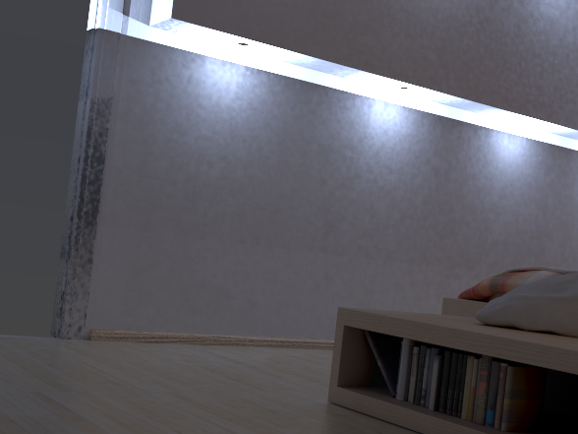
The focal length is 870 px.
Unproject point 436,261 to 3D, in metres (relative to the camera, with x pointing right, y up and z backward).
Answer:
(0.82, -0.24, -4.78)

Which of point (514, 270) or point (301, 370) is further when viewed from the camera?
point (301, 370)

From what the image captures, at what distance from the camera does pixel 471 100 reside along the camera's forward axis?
15.1ft

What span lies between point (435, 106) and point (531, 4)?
2.61ft

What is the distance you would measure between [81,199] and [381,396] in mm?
1696

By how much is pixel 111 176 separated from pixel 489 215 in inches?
89.0

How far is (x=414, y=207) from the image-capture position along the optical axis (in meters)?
4.68

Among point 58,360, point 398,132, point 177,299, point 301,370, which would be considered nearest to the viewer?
point 58,360

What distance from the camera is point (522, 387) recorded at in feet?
7.40

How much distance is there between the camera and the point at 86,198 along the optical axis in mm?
3722

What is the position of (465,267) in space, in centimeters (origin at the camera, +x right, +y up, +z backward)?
(100, -28, -489)

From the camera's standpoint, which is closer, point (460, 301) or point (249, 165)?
point (460, 301)

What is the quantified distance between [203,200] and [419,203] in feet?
4.23

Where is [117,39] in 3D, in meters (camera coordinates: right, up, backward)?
(-0.72, 0.75, -3.78)

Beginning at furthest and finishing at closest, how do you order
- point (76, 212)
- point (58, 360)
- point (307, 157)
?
point (307, 157) > point (76, 212) > point (58, 360)

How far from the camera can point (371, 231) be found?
453 centimetres

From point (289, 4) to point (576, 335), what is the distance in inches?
84.7

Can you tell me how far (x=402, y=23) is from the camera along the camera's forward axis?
170 inches

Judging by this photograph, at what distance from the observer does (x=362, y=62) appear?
4.20m

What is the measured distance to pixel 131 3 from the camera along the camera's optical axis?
3819 millimetres

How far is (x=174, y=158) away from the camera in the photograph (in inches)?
155

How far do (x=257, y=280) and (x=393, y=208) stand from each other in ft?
2.95
